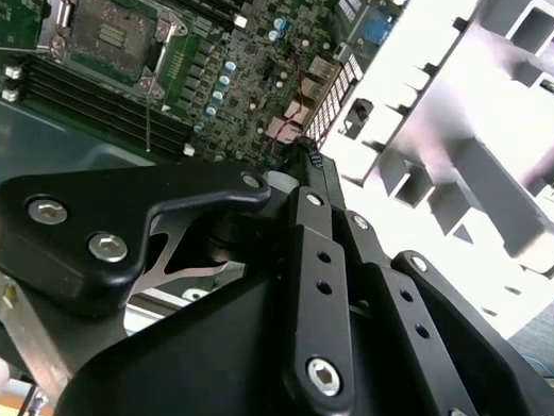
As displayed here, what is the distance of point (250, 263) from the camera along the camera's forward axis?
0.116 metres

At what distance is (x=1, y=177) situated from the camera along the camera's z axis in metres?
0.283

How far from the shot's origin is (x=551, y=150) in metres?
0.375

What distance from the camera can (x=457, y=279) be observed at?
470 mm

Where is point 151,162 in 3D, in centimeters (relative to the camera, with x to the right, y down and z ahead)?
(-11.3, -4.2, 38.0)

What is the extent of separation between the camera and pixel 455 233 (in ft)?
1.294

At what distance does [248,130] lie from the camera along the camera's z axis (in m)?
0.360

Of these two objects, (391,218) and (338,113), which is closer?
(338,113)

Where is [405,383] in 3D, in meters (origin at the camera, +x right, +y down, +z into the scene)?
(0.023, 0.032, 0.076)

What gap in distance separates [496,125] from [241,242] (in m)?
0.332

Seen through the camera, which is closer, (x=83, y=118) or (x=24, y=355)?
(x=24, y=355)

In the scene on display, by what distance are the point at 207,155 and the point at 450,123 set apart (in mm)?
215

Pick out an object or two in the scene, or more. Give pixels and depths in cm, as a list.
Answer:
- socket (115,34): 31.8 cm

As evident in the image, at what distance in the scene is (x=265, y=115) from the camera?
1.153 feet

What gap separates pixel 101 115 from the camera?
1.162 feet

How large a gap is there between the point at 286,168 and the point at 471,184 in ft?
0.814

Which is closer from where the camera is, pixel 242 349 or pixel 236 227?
pixel 242 349

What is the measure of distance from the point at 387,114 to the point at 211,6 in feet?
0.565
